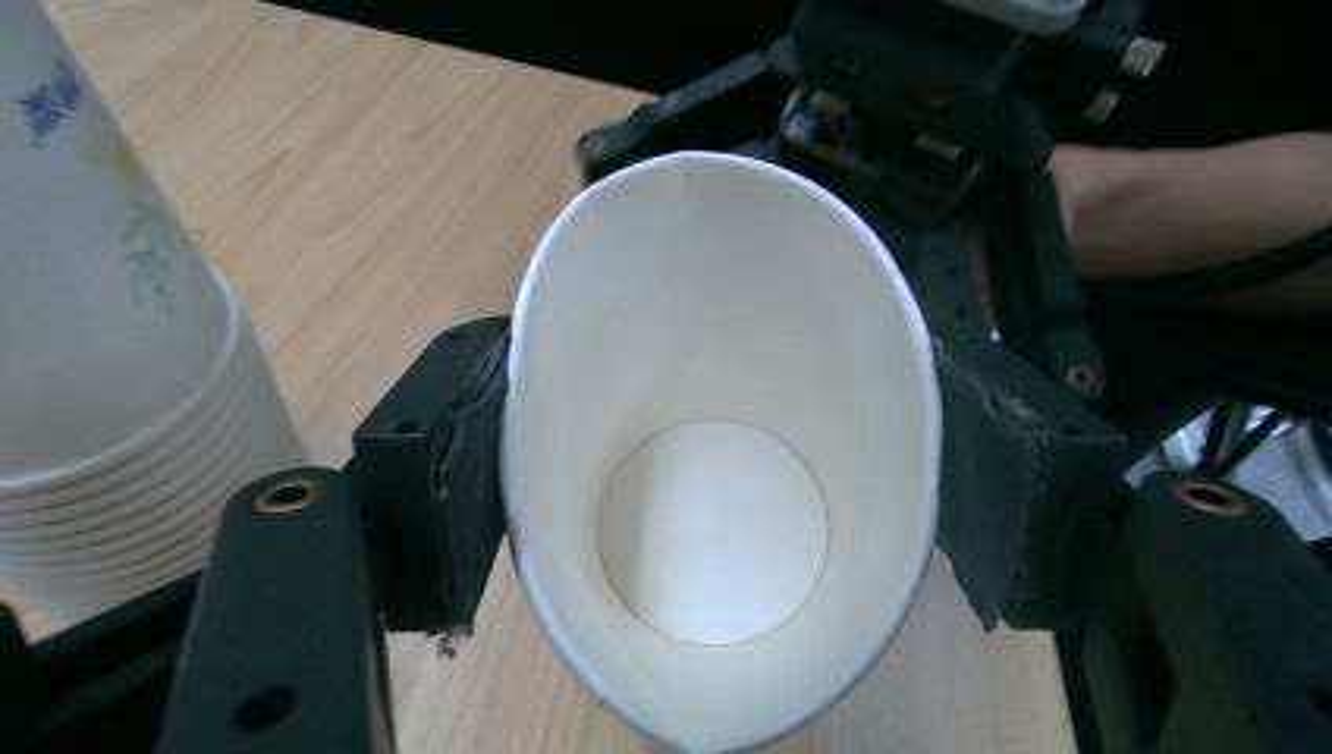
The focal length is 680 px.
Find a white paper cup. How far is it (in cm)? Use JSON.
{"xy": [717, 460], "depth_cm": 12.7}
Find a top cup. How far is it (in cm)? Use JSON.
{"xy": [114, 306], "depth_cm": 12.1}
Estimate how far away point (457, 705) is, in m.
0.199
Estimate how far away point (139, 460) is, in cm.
13.5
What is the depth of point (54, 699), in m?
0.059
